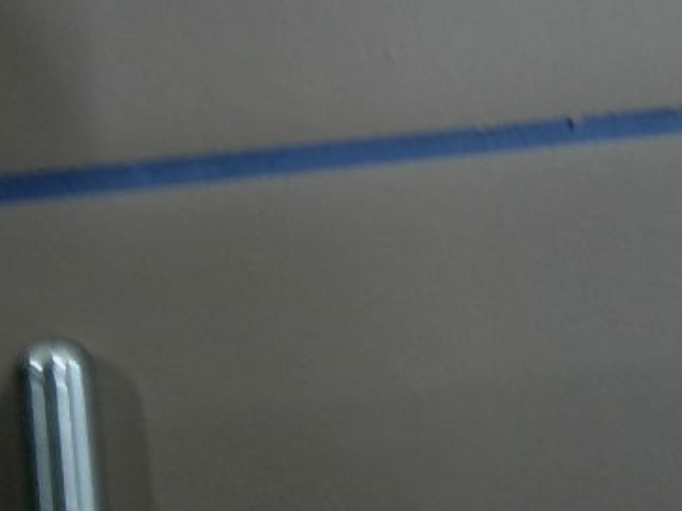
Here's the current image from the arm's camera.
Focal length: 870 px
- the spot at (59, 74) range from camera: 27 cm
- measured depth of the spot at (542, 111): 29 cm
- the spot at (292, 267) depth: 27 cm
- line length the spot at (472, 198) to the spot at (59, 74): 14 cm
- distance from the spot at (542, 111) to the spot at (171, 109): 12 cm
- depth to the spot at (521, 237): 28 cm
- sensor-to-spot at (669, 147) distance: 29 cm
